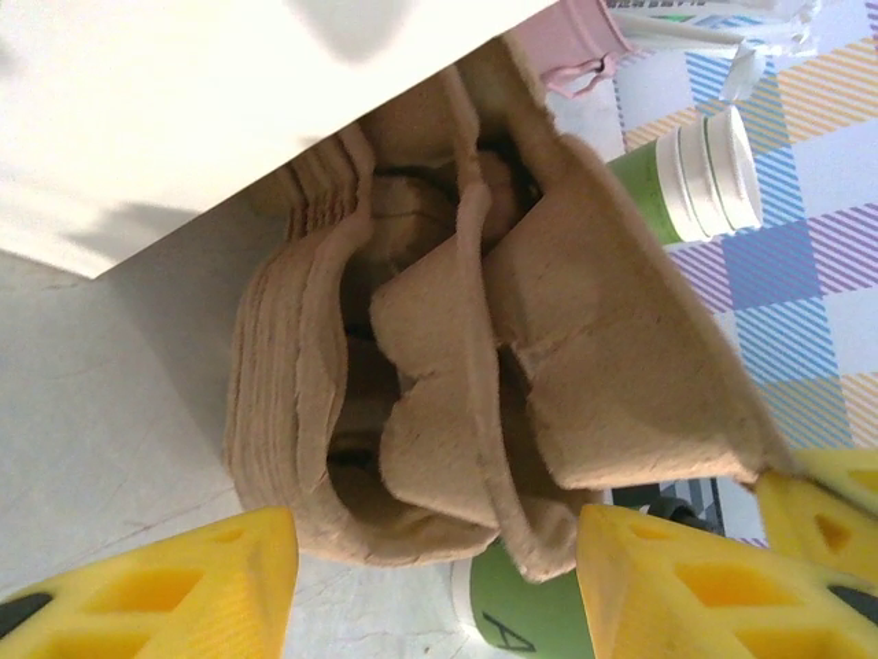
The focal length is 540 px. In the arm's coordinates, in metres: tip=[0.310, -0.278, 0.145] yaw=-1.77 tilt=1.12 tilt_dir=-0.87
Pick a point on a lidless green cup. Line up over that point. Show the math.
Lidless green cup: at (686, 164)
Going straight down, the gripper lands at: (116, 527)
Offset right in the image ≈ 0.274 m
Offset up in the image ≈ 0.228 m
Image right, in the arm's axes = (cos(yaw), sin(yaw)) = (cos(-1.77), sin(-1.77)) = (-0.198, -0.980)
Image up, in the arm's axes = (-sin(yaw), cos(yaw)) = (0.980, -0.198)
Move = offset right × image right + offset up × image up = 0.274 × (-0.198, -0.980) + 0.228 × (0.980, -0.198) = (0.169, -0.314) m
Target = tip + move = (0.310, -0.278) + (0.169, -0.314) = (0.479, -0.592) m
Distance to move = √(0.169² + (-0.314)²) = 0.357 m
Lined up before moving (within 0.02 m)? 0.357 ≥ 0.02, so no
